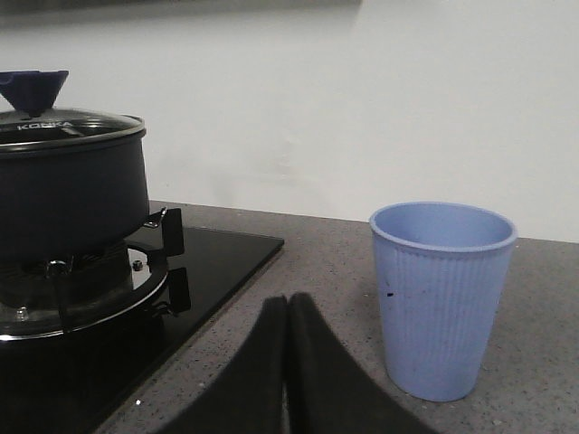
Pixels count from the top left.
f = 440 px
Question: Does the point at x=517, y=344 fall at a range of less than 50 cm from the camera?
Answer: Yep.

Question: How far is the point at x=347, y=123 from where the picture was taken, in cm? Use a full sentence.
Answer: The distance between the lens and the point at x=347, y=123 is 55.8 cm.

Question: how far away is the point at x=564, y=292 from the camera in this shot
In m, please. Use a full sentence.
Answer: The camera is separated from the point at x=564, y=292 by 0.396 m.

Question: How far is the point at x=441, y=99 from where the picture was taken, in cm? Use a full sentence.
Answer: The distance from the camera to the point at x=441, y=99 is 51.5 cm.

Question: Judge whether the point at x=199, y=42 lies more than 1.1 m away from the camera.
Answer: Nope.

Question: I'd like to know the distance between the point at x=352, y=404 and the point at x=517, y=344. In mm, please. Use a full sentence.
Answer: The straight-line distance between the point at x=352, y=404 and the point at x=517, y=344 is 315 mm.

